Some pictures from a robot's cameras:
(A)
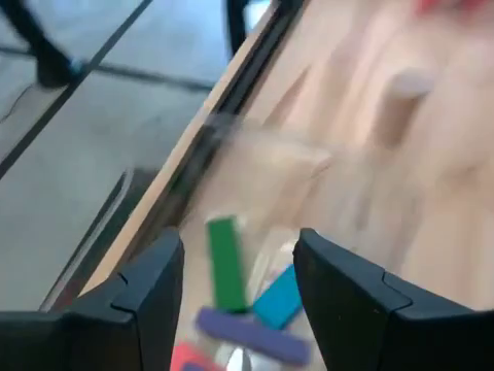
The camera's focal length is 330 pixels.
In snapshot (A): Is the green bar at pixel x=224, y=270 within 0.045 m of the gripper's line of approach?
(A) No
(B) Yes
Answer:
A
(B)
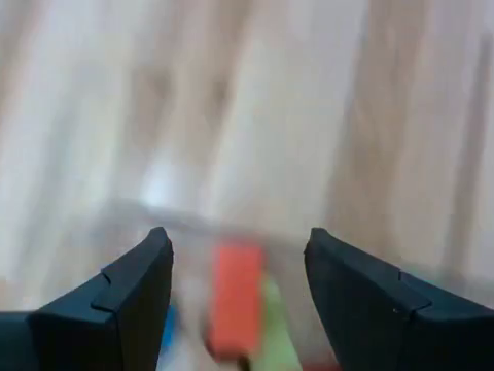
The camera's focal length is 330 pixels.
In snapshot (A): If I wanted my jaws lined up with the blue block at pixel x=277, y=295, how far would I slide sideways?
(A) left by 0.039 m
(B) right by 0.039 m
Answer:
B
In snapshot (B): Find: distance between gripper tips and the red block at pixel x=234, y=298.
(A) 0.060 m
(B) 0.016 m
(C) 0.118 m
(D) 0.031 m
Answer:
C
